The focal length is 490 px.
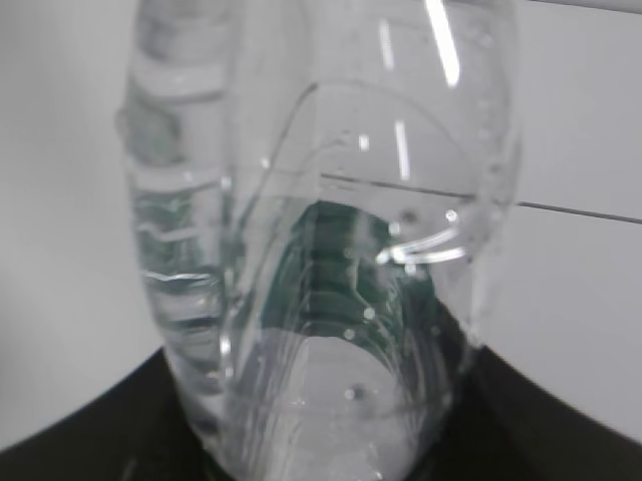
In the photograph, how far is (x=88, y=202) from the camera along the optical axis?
0.286 metres

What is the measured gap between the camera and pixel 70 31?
0.819ft

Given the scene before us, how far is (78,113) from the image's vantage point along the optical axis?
0.266 m

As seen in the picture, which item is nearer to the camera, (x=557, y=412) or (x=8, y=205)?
(x=557, y=412)

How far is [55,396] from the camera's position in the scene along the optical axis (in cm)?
27.5

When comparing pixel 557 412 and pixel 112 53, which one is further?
pixel 112 53

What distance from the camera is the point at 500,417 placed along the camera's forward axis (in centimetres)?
7.0

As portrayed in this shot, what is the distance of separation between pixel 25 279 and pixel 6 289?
0.013 metres

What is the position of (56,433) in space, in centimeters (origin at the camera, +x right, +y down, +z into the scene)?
(-3.6, 2.9, 6.7)

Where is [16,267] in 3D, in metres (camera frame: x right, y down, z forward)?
(-0.142, 0.021, 0.230)

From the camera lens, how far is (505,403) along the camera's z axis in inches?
2.90

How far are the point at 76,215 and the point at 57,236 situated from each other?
0.062 ft

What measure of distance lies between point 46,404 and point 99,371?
57mm

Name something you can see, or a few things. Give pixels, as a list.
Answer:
- Yibao mineral water (321, 252)

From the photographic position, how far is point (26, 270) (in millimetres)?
238

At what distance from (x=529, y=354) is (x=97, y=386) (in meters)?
0.284

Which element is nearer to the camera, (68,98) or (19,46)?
(19,46)

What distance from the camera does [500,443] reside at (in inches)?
2.55
